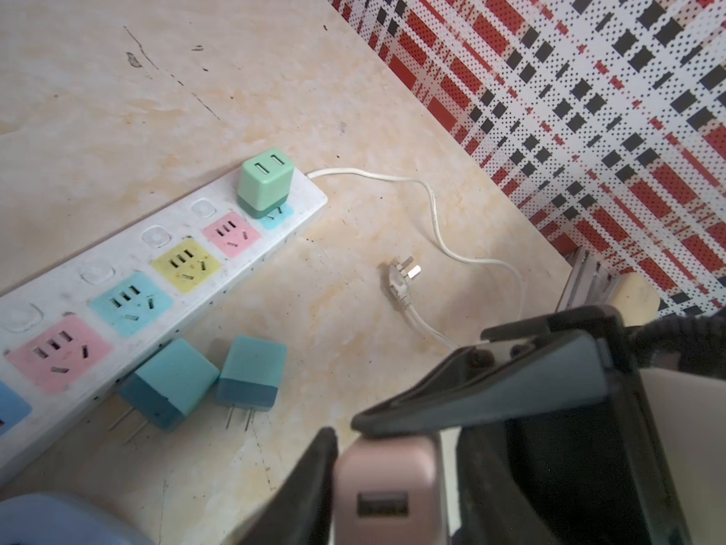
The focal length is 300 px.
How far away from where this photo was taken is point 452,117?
1.945ft

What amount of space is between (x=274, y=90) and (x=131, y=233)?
26.7cm

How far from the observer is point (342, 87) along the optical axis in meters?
0.479

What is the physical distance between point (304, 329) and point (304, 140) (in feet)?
0.763

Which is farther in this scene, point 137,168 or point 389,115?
point 389,115

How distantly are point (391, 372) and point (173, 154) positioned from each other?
29.8cm

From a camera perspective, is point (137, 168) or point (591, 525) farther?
point (137, 168)

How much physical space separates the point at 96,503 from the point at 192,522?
0.179 ft

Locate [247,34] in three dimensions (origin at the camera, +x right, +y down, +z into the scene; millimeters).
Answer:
(-161, -314, 449)

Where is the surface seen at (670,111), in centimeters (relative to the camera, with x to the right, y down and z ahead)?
(43.3, -21.1, 38.2)

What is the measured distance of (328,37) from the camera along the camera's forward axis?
52.5cm

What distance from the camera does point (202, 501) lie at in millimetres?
221

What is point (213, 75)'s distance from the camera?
1.286 feet

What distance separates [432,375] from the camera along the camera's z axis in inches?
4.85

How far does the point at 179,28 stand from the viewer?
1.330 ft

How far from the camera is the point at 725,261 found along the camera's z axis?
1.362 feet

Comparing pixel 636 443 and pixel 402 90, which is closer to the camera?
pixel 636 443

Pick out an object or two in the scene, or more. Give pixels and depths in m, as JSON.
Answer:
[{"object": "pink plug", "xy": [385, 476], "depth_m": 0.073}]
